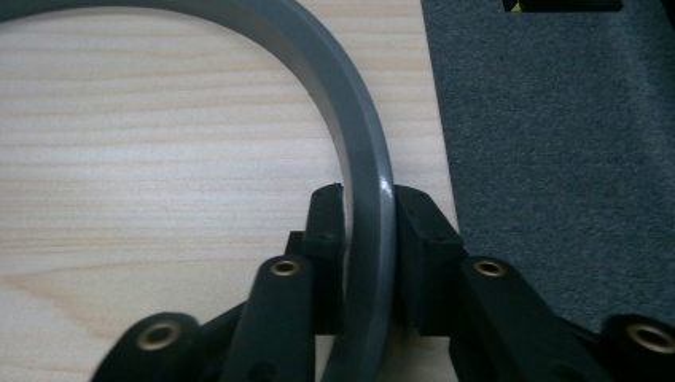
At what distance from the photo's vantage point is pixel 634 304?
0.73m

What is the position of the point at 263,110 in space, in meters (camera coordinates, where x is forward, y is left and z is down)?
(0.138, 0.029, -0.032)

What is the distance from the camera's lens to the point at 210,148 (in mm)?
130

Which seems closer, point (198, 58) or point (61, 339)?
point (61, 339)

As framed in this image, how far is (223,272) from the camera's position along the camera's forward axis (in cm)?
11.0

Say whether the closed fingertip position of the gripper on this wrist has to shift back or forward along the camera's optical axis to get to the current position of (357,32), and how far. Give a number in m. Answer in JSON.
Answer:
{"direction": "forward", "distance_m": 0.044}

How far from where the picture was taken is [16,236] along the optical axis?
116 millimetres

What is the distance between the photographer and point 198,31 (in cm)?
15.8

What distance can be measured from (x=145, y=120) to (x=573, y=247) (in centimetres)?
89.6

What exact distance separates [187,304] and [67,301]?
38 mm

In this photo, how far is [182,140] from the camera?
0.432ft

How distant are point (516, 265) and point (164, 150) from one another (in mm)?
802

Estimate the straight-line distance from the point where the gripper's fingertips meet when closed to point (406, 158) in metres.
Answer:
0.03

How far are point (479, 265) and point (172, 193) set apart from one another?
4.04 inches

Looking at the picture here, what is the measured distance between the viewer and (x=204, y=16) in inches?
6.28

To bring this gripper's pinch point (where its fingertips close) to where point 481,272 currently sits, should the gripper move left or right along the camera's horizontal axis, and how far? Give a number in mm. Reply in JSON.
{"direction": "right", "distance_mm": 19}

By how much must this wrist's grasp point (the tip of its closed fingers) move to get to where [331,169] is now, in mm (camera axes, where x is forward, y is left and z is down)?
(13, 11, -14)

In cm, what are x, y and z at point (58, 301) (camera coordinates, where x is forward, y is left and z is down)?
(10.6, 8.6, 3.5)

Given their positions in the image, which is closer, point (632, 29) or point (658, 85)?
point (658, 85)

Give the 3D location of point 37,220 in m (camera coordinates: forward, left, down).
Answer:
(0.118, 0.103, 0.010)

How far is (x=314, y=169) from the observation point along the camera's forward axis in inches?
4.95

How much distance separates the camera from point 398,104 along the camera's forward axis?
0.14 meters

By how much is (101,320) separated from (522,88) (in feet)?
3.56

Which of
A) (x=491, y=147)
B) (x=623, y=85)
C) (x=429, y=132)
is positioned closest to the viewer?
(x=429, y=132)

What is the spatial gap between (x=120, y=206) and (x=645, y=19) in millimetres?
1500

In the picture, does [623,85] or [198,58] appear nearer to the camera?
[198,58]

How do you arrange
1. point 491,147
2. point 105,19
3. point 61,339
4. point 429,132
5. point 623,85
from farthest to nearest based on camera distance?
point 623,85
point 491,147
point 105,19
point 429,132
point 61,339
